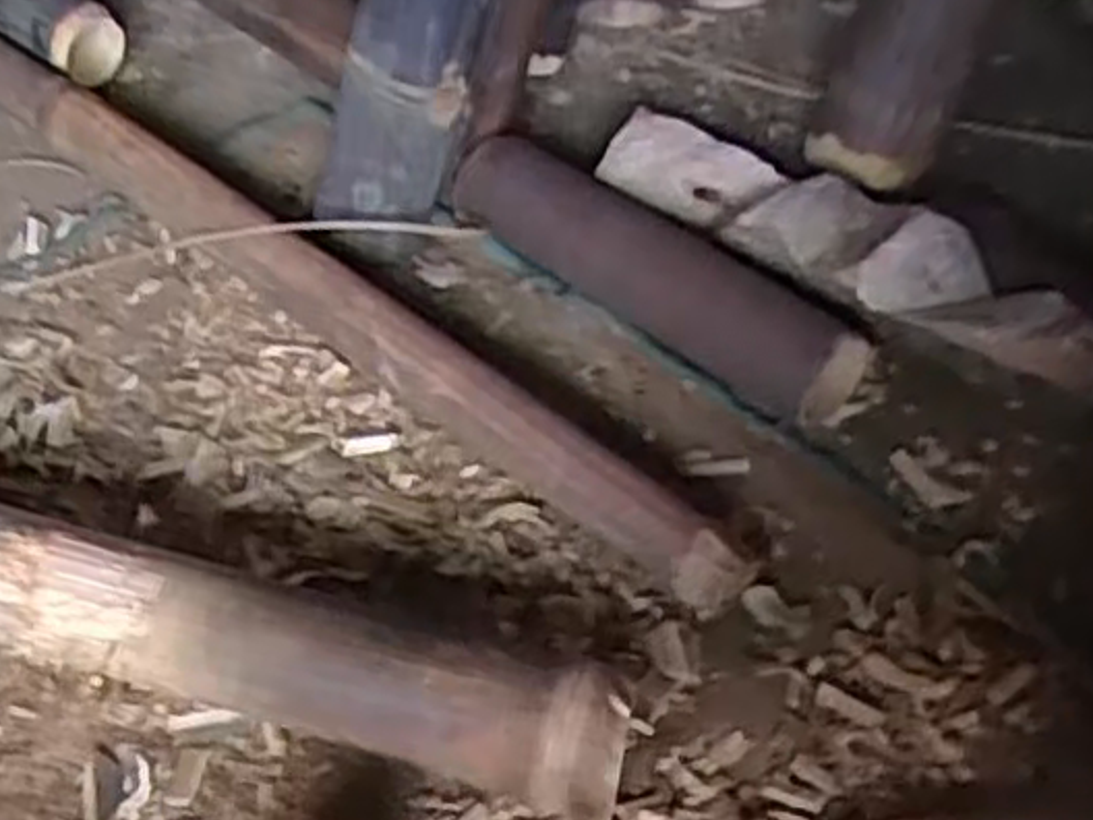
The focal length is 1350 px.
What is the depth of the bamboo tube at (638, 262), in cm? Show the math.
Endpoints: (471, 151), (849, 400)
Physical size ≈ 25.3 cm
Apparent size = √((849 − 471)² + (400 − 151)²) = 453 px
Depth = focal length × physical size ÷ apparent size = 1350 × 25.3 ÷ 453 = 75.4 cm
